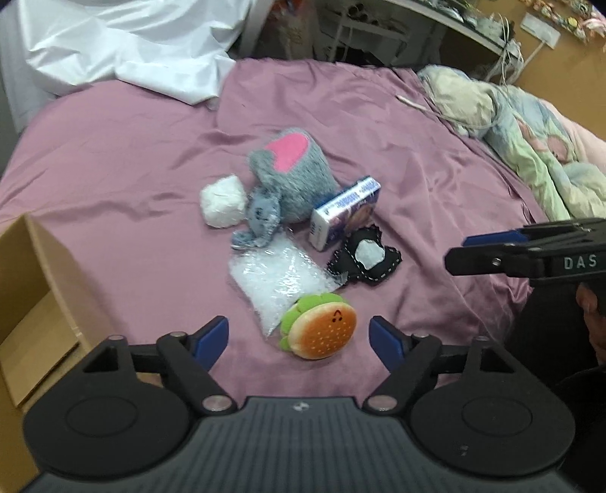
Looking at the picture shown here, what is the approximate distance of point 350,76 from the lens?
50.3 cm

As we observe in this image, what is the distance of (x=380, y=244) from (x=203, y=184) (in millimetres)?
196

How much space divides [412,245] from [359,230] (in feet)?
0.188

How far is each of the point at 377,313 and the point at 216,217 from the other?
0.170 meters

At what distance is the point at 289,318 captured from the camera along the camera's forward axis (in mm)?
195

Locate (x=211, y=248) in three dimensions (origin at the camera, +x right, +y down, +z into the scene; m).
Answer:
(-0.081, -0.005, 0.252)

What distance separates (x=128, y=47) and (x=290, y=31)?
1.702 ft

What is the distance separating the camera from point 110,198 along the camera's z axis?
250mm

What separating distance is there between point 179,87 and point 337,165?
28.4cm

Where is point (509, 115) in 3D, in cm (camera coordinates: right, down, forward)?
(48.9, -32.0, 46.2)

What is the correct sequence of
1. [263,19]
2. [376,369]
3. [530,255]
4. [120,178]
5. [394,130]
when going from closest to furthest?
[530,255] < [376,369] < [120,178] < [394,130] < [263,19]

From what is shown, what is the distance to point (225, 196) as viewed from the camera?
0.819 feet

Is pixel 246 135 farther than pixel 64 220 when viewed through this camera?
Yes

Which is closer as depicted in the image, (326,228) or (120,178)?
(326,228)

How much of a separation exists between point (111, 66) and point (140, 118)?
21.8 centimetres

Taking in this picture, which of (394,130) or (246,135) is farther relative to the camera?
(394,130)

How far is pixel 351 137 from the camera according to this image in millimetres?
370

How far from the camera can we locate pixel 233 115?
354 mm

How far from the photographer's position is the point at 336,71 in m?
0.495

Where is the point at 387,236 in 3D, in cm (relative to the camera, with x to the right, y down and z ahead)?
(9.0, -1.8, 28.1)

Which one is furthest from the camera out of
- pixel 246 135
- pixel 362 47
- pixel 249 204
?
pixel 362 47

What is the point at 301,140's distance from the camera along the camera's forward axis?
0.788ft

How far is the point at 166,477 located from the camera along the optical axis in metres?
0.034
